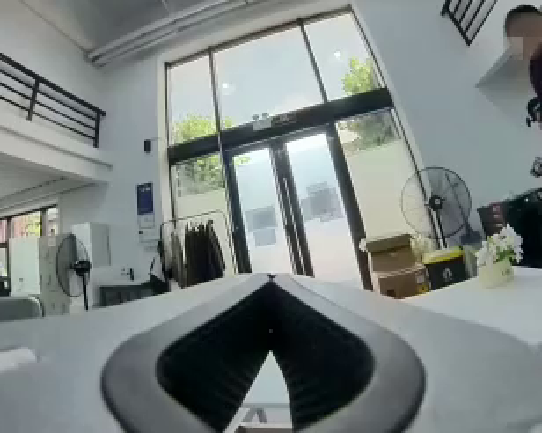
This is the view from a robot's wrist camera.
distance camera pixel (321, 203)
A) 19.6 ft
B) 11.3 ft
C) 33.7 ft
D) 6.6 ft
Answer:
B)
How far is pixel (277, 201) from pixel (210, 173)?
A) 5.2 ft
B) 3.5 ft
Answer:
B)
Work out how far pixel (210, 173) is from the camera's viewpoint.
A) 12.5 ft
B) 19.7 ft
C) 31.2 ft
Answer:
A)
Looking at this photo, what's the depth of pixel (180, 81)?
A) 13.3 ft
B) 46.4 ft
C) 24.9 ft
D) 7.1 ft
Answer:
A)
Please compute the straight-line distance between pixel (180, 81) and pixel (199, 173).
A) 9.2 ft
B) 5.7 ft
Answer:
B)
